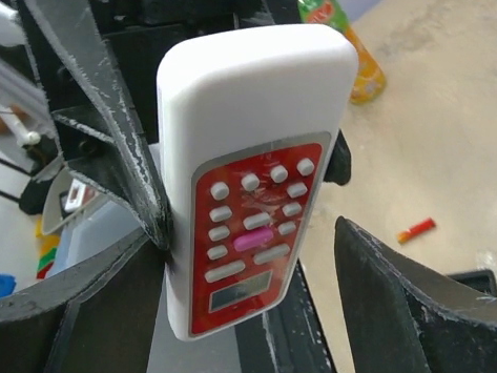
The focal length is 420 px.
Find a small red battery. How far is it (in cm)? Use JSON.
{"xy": [416, 229], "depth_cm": 44.7}
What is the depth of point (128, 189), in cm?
13.3
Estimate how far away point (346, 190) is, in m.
0.551
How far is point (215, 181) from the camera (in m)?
0.112
